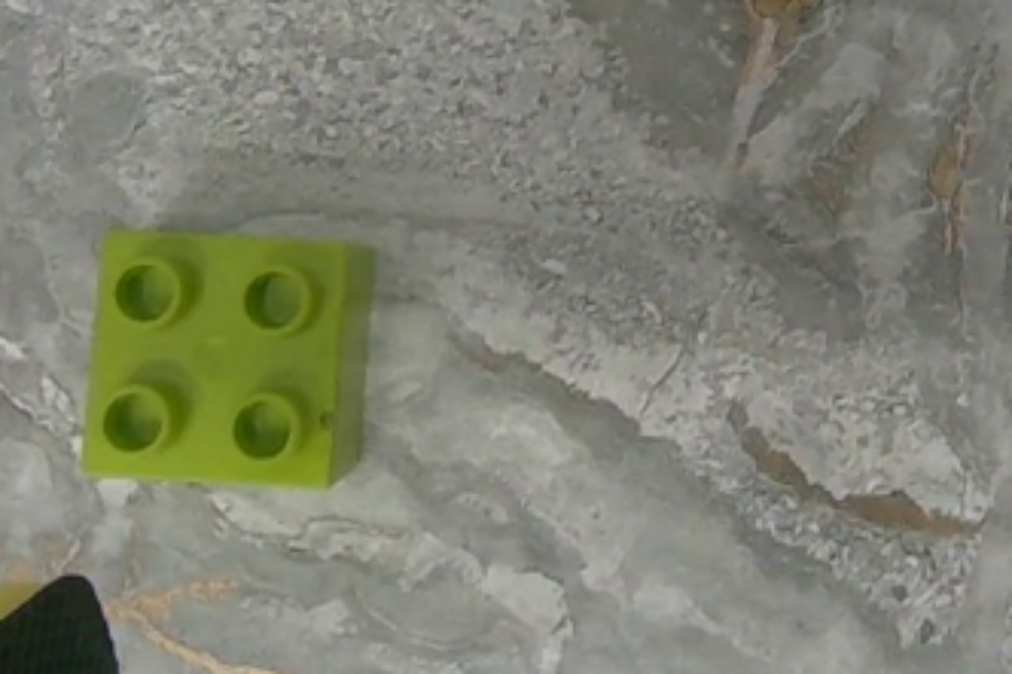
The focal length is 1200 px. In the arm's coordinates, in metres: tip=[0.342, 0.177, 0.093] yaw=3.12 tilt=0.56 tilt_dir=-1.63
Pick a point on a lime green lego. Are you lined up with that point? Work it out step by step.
Lime green lego: pixel (230, 337)
Going straight down, the gripper lands at: (641, 492)
Offset right in the image ~ -0.052 m
Offset up in the image ~ 0.023 m
Image right, in the arm's axes = (cos(yaw), sin(yaw)) = (cos(3.12), sin(3.12)) = (-1.000, 0.022)
Image up, in the arm's axes = (-sin(yaw), cos(yaw)) = (-0.022, -1.000)
Move = offset right * image right + offset up * image up = -0.052 * (-1.000, 0.022) + 0.023 * (-0.022, -1.000) = (0.051, -0.024) m
New position = tip + move = (0.342, 0.177) + (0.051, -0.024) = (0.393, 0.153) m
Length of the move = sqrt(0.051**2 + (-0.024)**2) = 0.056 m
Lined up (within 0.02 m)? 0.056 >= 0.02, so no
